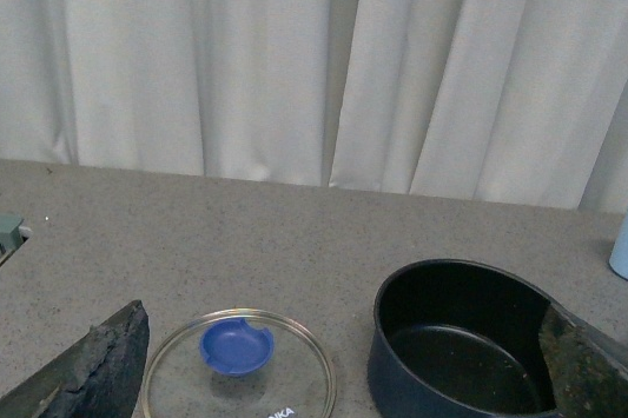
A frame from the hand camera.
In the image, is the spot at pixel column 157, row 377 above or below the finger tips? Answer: Below
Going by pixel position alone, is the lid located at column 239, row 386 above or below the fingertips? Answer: Below
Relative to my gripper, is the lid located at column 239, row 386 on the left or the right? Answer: Left
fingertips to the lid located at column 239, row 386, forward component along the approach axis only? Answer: 21.2 centimeters
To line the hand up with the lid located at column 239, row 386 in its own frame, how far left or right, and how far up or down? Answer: 6.1 centimeters left / 25.8 centimeters down
